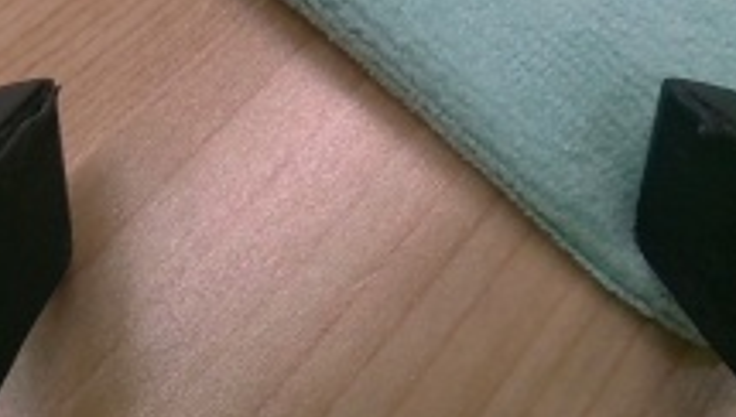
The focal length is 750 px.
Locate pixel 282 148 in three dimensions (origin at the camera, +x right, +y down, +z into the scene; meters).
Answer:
(-0.013, -0.009, 0.108)

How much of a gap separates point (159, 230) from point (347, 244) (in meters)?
0.026

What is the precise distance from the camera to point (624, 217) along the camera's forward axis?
94 mm

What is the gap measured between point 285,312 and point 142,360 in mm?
20

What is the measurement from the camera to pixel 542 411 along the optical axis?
0.100 meters

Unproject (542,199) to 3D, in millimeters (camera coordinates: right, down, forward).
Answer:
(22, -1, 96)

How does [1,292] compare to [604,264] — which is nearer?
[1,292]

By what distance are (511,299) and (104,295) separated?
0.180 feet

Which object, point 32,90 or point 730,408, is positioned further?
point 730,408

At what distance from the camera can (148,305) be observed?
0.326 ft

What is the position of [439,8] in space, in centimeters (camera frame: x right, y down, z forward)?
(1.0, -2.7, 9.9)

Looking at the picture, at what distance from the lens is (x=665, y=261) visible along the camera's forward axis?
0.090m

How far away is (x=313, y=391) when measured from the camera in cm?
9.8

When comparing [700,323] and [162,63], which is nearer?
[700,323]

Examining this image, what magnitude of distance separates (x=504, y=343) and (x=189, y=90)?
0.057 m

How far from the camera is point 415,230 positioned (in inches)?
4.16

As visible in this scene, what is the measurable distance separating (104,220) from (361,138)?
3.8 centimetres

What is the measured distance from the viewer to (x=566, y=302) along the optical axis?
0.105m

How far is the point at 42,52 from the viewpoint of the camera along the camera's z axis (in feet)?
0.358

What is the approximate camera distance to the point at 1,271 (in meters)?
0.072
